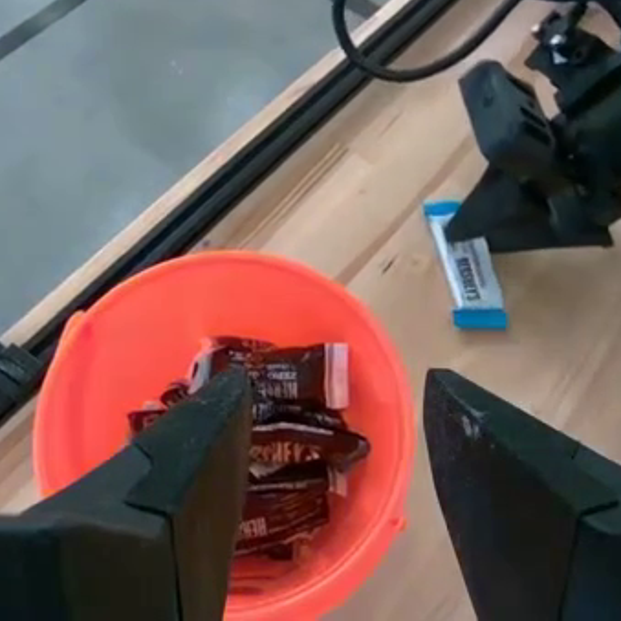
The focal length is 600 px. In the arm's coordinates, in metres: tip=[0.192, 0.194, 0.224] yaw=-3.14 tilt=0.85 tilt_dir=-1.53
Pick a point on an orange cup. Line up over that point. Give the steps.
Orange cup: at (246, 294)
Spot straight below the gripper: (330, 534)
Error right in the image: about -0.036 m
Error up in the image: about 0.098 m
Image right, in the arm's axes = (cos(yaw), sin(yaw)) = (cos(-3.14), sin(-3.14)) = (-1.000, -0.002)
Image up, in the arm's axes = (-sin(yaw), cos(yaw)) = (0.002, -1.000)
Move = error right * image right + error up * image up = -0.036 * (-1.000, -0.002) + 0.098 * (0.002, -1.000) = (0.036, -0.098) m
New position = tip + move = (0.192, 0.194) + (0.036, -0.098) = (0.228, 0.096) m
Distance to move = sqrt(0.036^2 + (-0.098)^2) = 0.104 m
Already lined up (within 0.02 m)? 0.104 >= 0.02, so no
